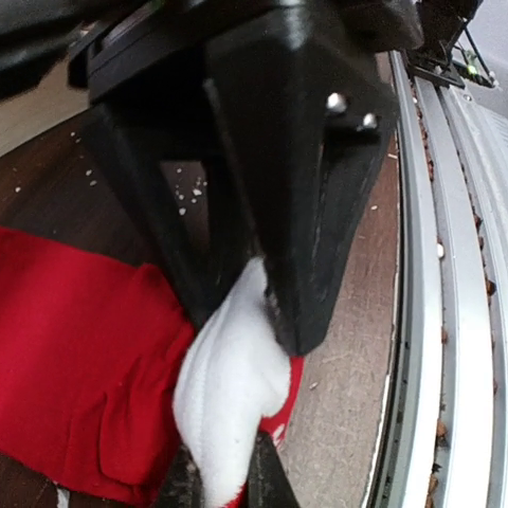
Prompt: Are my finger tips less than 0.2 meters off from the red fabric at (47, 346)? Write 1 for yes and 0 for no.
Response: 1

